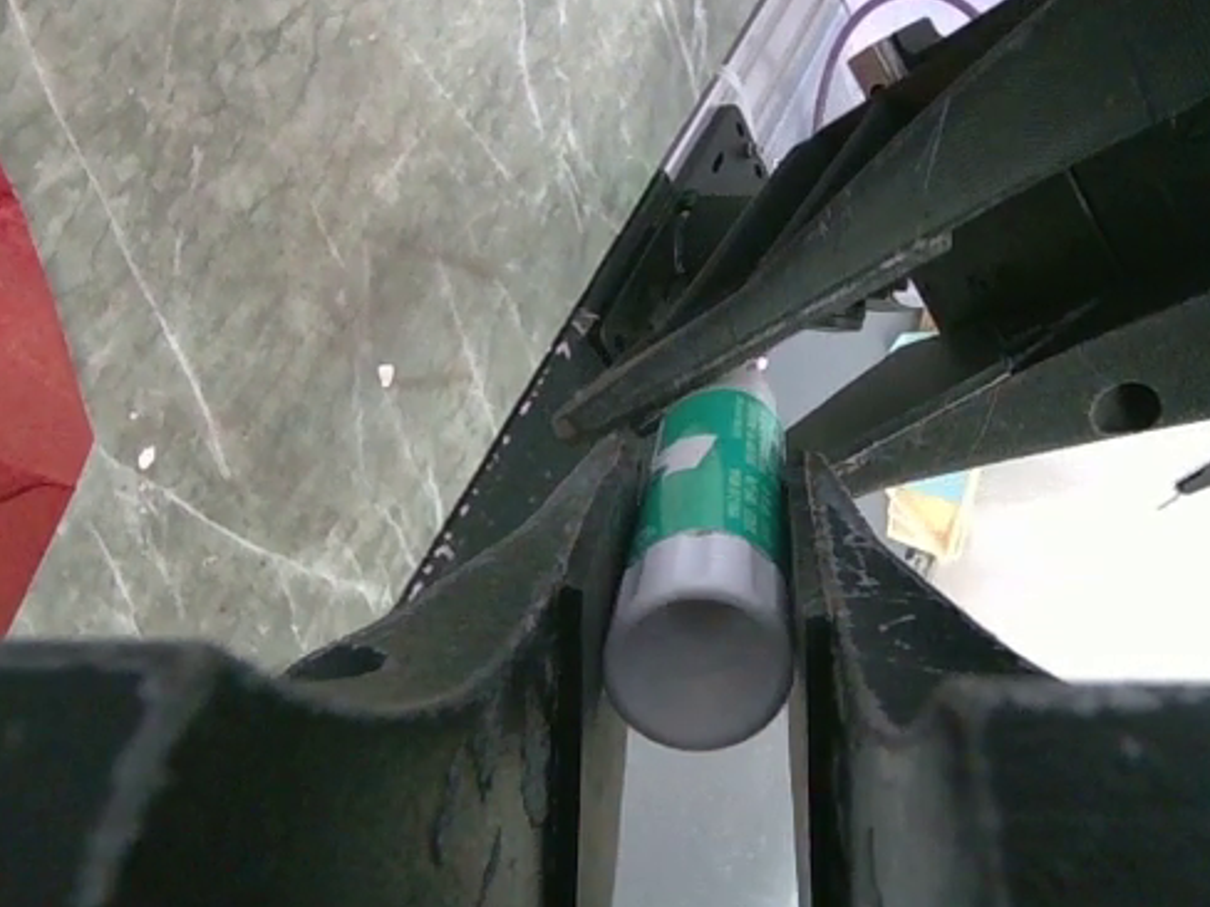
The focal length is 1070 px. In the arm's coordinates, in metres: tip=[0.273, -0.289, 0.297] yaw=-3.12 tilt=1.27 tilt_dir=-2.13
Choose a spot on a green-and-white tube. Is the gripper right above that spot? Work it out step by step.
Green-and-white tube: pixel (702, 640)
Spot straight below the gripper: (719, 469)
Gap right in the image ≈ -0.030 m
Gap up in the image ≈ -0.015 m
Image right, in the arm's axes = (cos(yaw), sin(yaw)) = (cos(-3.12), sin(-3.12)) = (-1.000, -0.022)
Image up, in the arm's axes = (-sin(yaw), cos(yaw)) = (0.022, -1.000)
Move = gap right × image right + gap up × image up = -0.030 × (-1.000, -0.022) + (-0.015) × (0.022, -1.000) = (0.030, 0.016) m
Goal = tip + move = (0.273, -0.289) + (0.030, 0.016) = (0.303, -0.273) m
Distance to move = √(0.030² + 0.016²) = 0.034 m
Lined up (within 0.02 m)? 0.034 ≥ 0.02, so no
